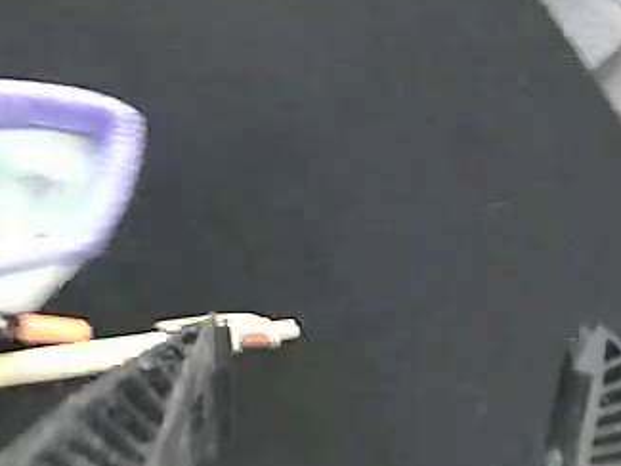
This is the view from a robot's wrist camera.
Hey, which is nearer the camera, the spot at (564,105) or the spot at (182,165)? Tell me briefly.

The nearer one is the spot at (182,165).

Please compute the straight-line distance between the spot at (564,105) and the spot at (182,165). Tell me briefly.

I get 0.232 m.

depth of the spot at (325,0)
Tell me briefly.

Roughly 0.442 m.

What distance is there between the spot at (102,25) and the spot at (465,100)? Tell me briefly.

Estimated: 0.195 m.

Give me the range from the camera to the spot at (102,25). Tell me briefly.

Somewhere near 0.389 m.

Work out how far the spot at (360,249) is from the camera's viewpoint. Tell me briefly.

About 0.418 m.

Estimate how far the spot at (251,37) lies from the spot at (325,0) in the physical scene. Tell me briefly.

approx 0.049 m

